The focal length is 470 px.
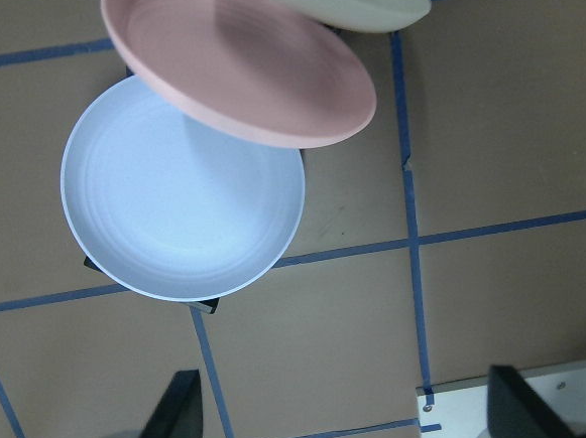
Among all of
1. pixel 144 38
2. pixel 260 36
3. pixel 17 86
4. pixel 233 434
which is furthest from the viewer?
pixel 233 434

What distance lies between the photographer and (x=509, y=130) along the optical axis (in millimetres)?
453

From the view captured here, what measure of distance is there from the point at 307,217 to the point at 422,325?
184 mm

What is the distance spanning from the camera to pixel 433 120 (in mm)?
447

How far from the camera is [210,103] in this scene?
27.2 centimetres

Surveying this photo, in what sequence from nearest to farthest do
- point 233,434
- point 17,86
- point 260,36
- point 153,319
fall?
point 260,36 → point 17,86 → point 153,319 → point 233,434

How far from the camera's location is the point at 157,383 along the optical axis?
0.53 m

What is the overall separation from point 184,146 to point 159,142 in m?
0.02

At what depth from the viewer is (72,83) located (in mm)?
423

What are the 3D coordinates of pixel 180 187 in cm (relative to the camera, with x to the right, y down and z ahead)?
(-10.5, -2.9, 43.6)

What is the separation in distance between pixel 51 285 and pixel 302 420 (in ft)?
1.04

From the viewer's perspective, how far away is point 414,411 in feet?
1.84

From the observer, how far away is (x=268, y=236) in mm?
423

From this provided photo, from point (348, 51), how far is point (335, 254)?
0.677 feet

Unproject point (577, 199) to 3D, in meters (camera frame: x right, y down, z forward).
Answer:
(0.297, -0.020, 0.480)

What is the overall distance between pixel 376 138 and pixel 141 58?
24.6cm

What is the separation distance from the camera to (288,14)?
1.209ft

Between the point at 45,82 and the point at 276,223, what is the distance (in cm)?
24.2

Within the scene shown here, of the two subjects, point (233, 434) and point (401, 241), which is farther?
point (233, 434)

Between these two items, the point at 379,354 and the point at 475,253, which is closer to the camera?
the point at 475,253

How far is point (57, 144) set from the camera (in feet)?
1.44

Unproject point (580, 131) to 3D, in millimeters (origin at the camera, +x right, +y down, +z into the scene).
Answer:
(285, -87, 456)

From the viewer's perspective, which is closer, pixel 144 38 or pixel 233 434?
pixel 144 38
